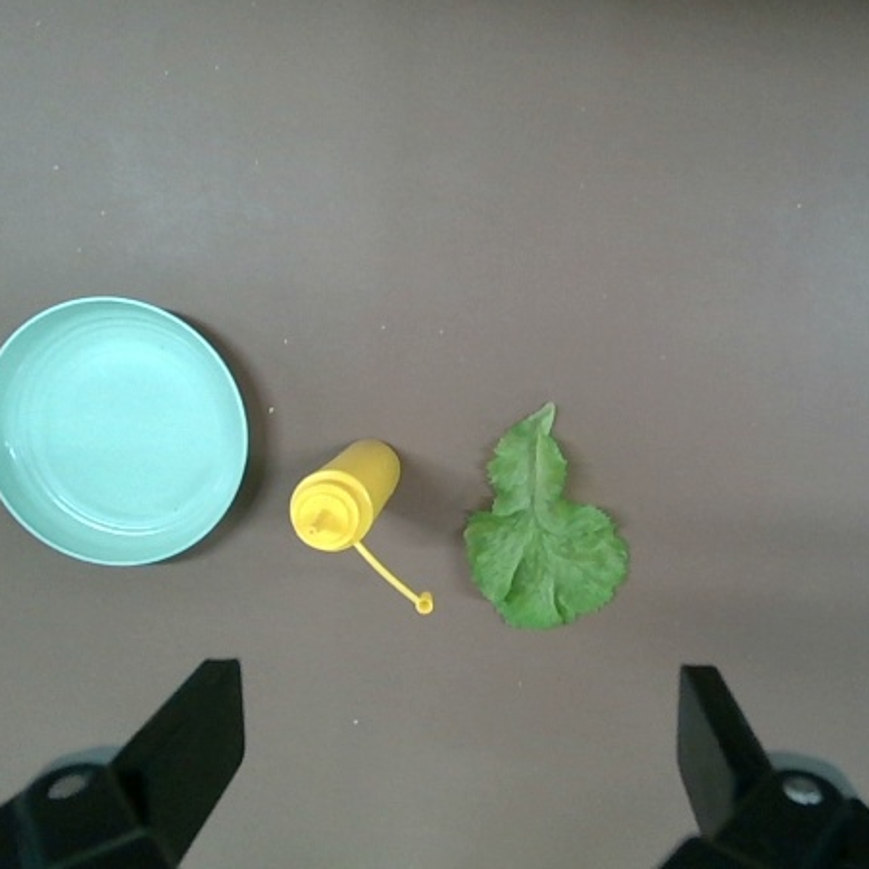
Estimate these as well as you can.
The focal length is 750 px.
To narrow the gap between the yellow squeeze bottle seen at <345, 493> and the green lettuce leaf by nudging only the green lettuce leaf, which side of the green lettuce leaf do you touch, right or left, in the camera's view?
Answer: Right
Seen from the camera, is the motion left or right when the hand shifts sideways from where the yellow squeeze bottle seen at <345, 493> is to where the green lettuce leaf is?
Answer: Right
